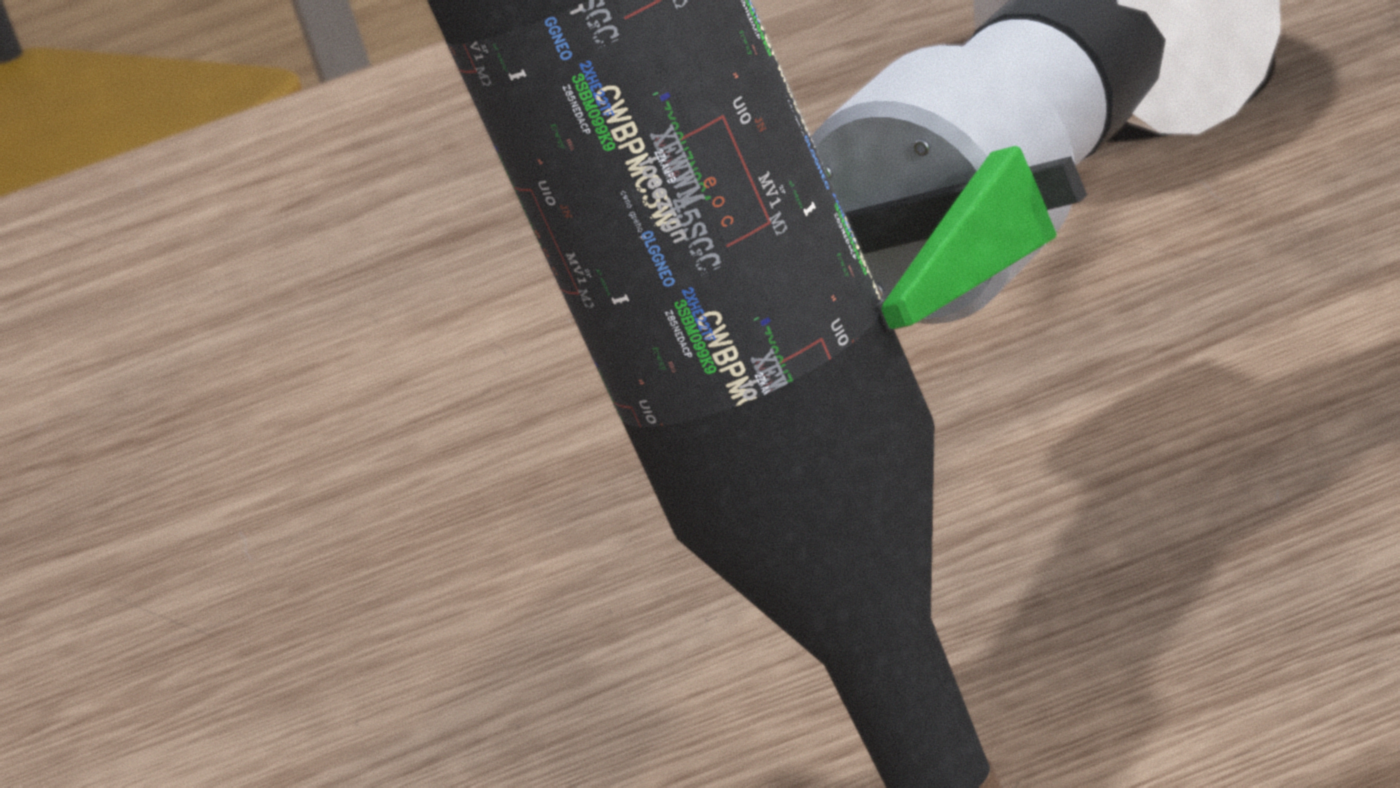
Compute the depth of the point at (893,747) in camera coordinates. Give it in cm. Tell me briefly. 93.0cm or so.
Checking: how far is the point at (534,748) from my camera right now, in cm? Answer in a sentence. The depth is 106.8cm.
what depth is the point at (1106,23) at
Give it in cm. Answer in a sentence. It's roughly 104.5cm from the lens.
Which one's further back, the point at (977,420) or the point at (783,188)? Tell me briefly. the point at (977,420)
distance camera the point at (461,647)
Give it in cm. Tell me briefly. 113.3cm, roughly.
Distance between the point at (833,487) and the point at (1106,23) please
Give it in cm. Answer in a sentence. I'd say 22.8cm.
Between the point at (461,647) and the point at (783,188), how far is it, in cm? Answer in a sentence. It comes to 31.0cm.
